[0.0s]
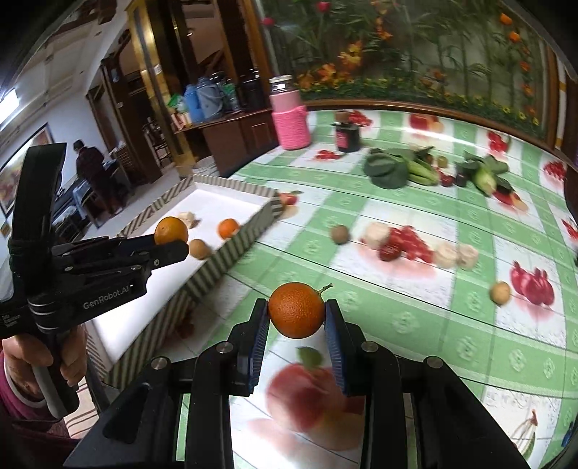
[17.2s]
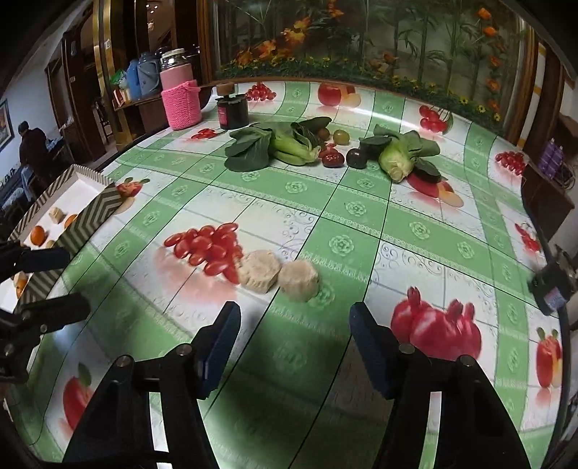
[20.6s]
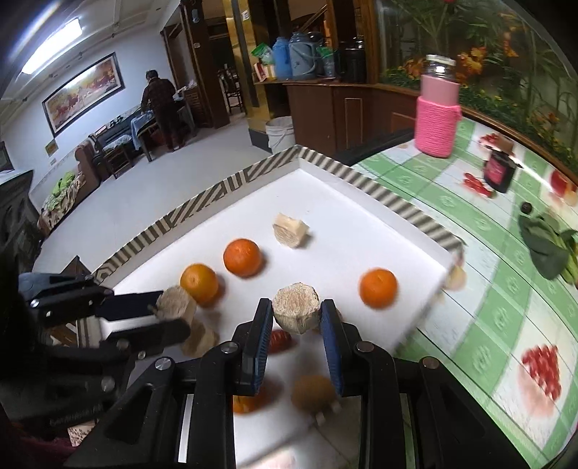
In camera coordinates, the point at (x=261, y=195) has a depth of twenty-six centimetres.
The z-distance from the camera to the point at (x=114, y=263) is eighteen centimetres.
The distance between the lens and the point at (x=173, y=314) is twelve centimetres.
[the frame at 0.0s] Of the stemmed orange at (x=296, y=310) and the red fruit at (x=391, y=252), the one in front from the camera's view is the stemmed orange.
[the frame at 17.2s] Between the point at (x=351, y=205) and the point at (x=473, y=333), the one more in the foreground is the point at (x=473, y=333).
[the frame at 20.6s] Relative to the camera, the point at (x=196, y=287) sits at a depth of sixteen centimetres.
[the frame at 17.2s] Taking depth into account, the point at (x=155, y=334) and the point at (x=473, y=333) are twenty-four centimetres apart.
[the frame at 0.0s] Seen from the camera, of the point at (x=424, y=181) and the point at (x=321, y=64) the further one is the point at (x=321, y=64).
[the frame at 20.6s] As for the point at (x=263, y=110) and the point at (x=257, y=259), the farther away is the point at (x=263, y=110).
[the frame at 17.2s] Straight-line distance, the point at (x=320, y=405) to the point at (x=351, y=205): eighteen centimetres.
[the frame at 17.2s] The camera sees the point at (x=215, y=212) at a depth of twenty-one centimetres.
